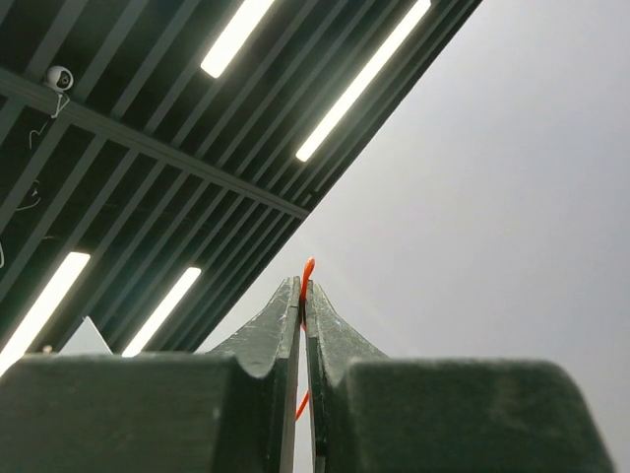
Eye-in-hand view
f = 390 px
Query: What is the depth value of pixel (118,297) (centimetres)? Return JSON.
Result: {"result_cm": 213.4}
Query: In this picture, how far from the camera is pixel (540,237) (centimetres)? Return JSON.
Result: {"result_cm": 51.4}
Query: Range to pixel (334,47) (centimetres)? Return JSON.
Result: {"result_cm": 200.1}
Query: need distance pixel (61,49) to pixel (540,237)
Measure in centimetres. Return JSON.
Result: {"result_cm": 150.1}
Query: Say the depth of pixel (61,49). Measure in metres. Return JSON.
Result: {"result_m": 1.270}
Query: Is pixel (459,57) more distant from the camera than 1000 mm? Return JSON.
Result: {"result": false}
